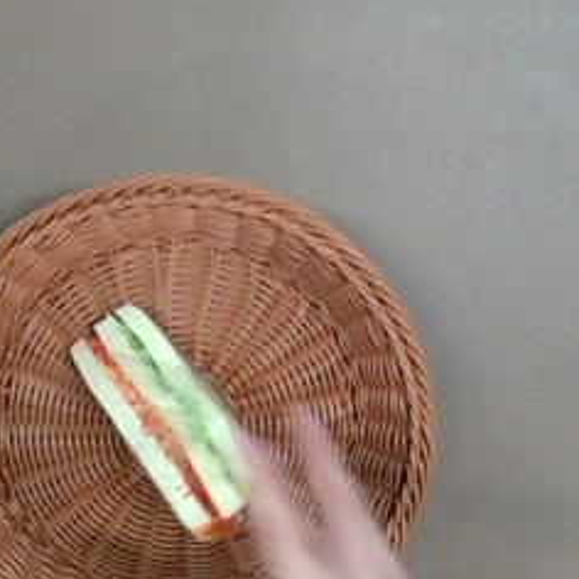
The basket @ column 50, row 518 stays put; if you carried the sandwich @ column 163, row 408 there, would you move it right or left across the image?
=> Left
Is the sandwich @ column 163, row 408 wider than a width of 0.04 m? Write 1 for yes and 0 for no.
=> 1
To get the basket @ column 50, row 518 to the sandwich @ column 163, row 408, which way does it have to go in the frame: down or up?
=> Up
